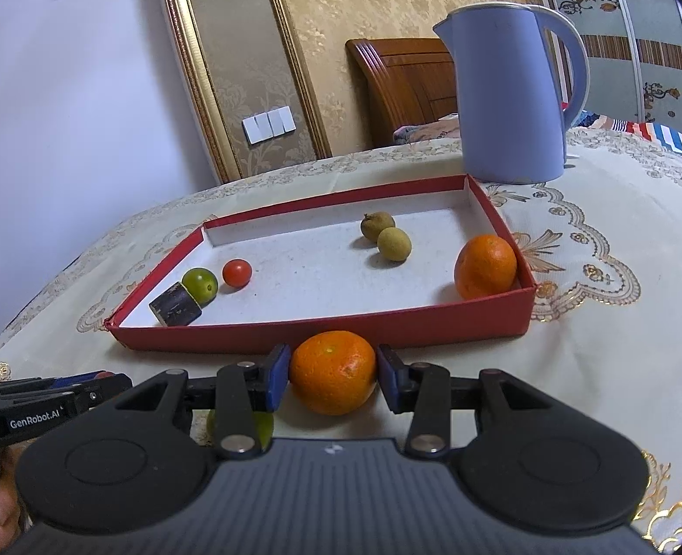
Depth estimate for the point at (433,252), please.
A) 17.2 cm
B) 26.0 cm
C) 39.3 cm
B) 26.0 cm
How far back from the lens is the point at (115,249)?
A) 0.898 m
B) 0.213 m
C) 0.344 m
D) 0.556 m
D) 0.556 m
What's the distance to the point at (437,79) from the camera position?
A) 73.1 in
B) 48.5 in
B) 48.5 in
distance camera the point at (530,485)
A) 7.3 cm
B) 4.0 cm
B) 4.0 cm
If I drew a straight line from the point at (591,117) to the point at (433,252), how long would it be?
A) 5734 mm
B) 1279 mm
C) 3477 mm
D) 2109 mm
D) 2109 mm
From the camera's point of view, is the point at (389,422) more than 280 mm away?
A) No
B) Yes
A) No
